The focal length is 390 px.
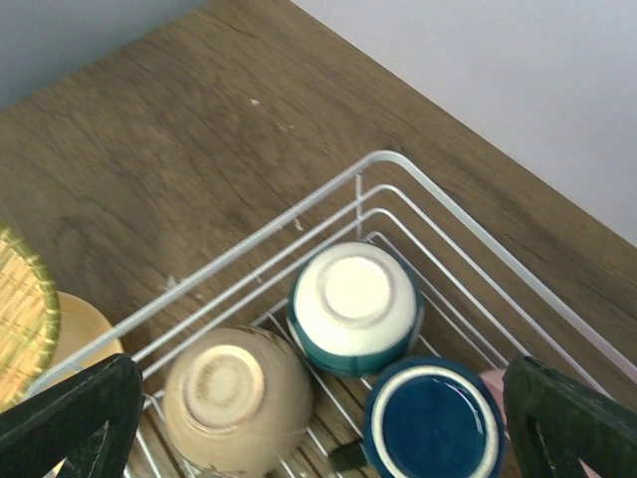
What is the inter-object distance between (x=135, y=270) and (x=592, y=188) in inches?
18.43

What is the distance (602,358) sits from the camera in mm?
343

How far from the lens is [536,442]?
0.081 m

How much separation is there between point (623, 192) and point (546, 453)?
0.388 metres

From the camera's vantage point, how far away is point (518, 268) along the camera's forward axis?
35.9 cm

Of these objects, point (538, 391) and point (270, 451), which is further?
point (270, 451)

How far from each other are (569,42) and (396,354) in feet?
0.966

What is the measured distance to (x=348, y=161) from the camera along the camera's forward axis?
1.452ft

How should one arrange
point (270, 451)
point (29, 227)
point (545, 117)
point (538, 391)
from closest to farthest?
1. point (538, 391)
2. point (270, 451)
3. point (545, 117)
4. point (29, 227)

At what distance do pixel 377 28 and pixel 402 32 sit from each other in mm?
41

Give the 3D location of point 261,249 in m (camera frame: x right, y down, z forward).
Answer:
(-0.056, 0.011, 0.397)

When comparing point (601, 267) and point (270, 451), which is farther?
point (601, 267)

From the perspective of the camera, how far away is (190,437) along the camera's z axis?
25.5 centimetres

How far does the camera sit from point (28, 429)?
60mm

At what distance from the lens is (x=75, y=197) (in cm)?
42.8

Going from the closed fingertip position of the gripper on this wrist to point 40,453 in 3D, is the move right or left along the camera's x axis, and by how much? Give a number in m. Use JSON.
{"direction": "left", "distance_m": 0.047}

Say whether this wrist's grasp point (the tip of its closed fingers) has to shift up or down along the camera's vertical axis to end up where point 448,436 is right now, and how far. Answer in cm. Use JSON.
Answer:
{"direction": "down", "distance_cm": 8.0}

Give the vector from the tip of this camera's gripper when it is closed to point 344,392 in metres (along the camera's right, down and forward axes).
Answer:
(0.023, 0.098, 0.237)

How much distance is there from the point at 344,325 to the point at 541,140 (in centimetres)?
29.3

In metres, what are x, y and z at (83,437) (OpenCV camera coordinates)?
(-0.045, 0.038, 0.074)

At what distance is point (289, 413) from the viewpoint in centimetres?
27.2

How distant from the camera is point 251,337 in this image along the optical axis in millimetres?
290

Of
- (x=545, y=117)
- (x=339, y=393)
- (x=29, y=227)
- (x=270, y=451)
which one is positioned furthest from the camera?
(x=29, y=227)

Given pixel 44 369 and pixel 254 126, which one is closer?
pixel 44 369

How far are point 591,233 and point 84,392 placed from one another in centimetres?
46.3

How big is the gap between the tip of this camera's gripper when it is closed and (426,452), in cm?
16.6

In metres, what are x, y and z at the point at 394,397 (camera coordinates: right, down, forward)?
(0.047, 0.096, 0.234)
